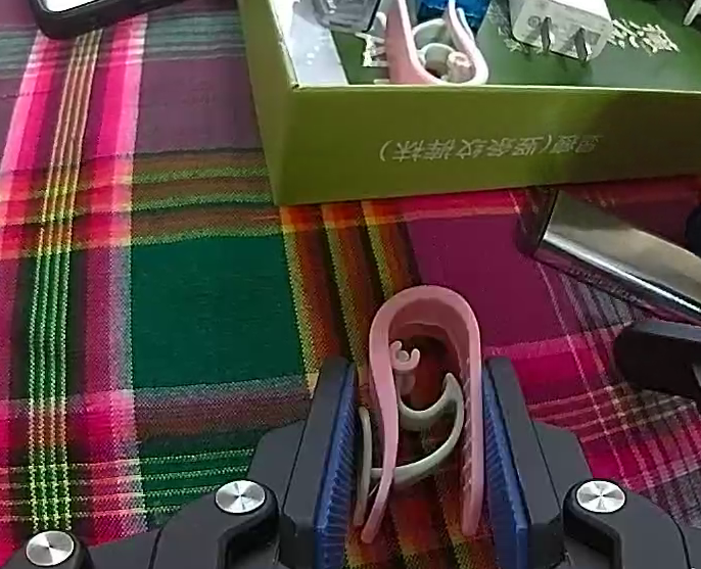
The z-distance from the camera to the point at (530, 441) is 92 millimetres.
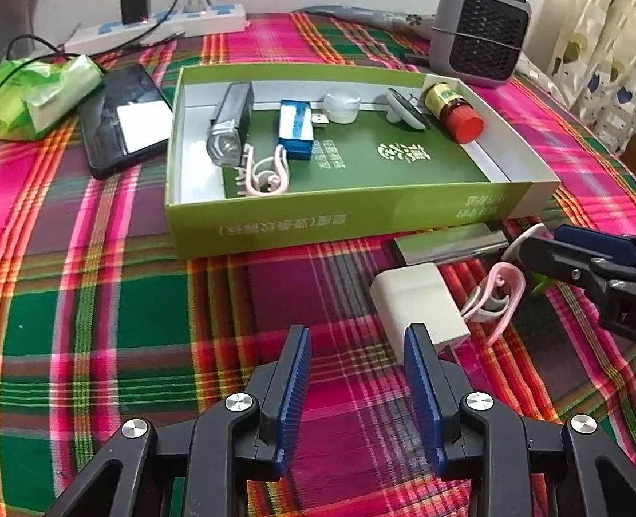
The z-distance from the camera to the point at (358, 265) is 180 millimetres.
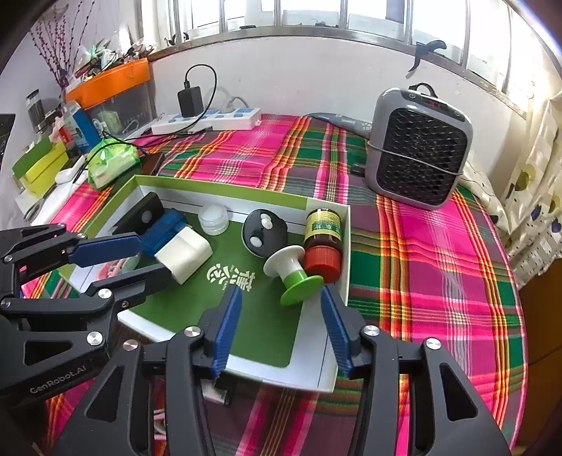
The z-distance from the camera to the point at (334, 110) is 411 millimetres.
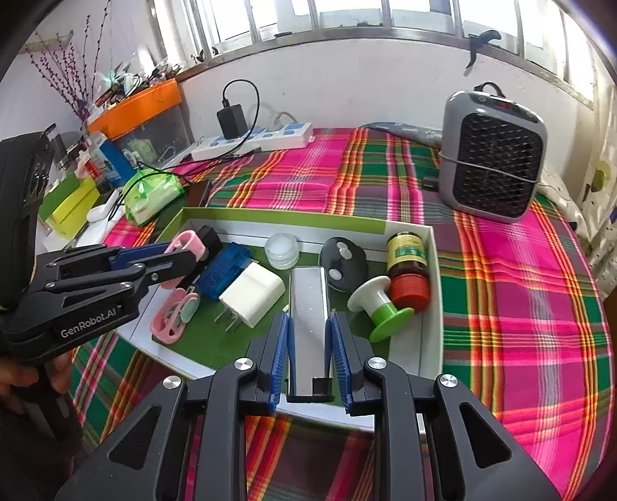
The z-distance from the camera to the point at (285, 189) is 280 millimetres.
